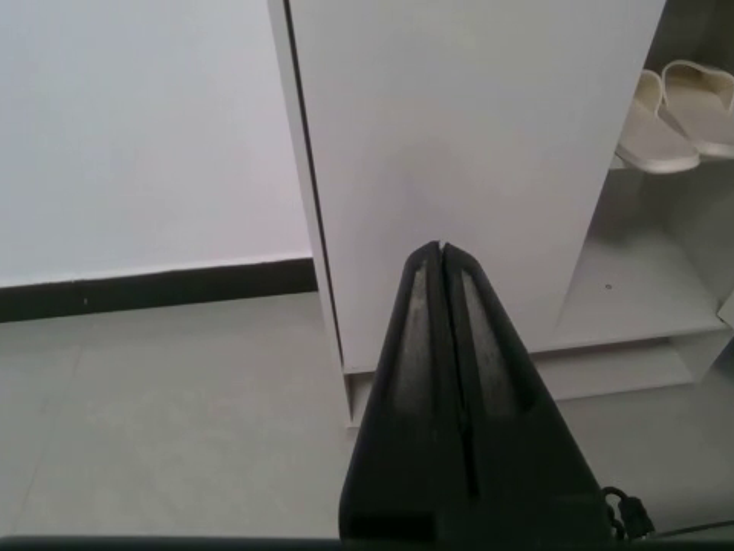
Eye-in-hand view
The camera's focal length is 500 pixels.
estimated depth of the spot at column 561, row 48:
259 millimeters
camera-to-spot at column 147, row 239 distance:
577 millimeters
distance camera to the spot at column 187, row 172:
526 millimeters
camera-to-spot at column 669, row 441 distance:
515 millimeters
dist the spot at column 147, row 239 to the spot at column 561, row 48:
482 millimeters
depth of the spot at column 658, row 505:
474 millimeters
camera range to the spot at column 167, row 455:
524 millimeters
